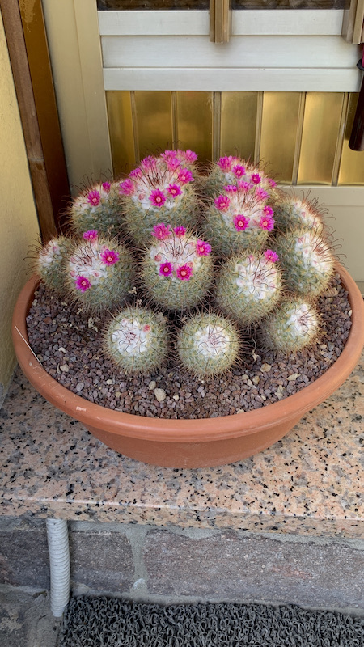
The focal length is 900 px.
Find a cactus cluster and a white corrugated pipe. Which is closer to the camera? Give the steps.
Cactus cluster: pixel (193, 264), depth ≈ 96.3 cm
White corrugated pipe: pixel (58, 564), depth ≈ 113.3 cm
Depths: 96.3 < 113.3
Answer: cactus cluster
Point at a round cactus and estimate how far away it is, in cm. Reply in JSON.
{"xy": [159, 194], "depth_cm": 100.1}
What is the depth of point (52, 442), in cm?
113.2
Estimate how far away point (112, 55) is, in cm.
117.9
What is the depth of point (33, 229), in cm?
124.4
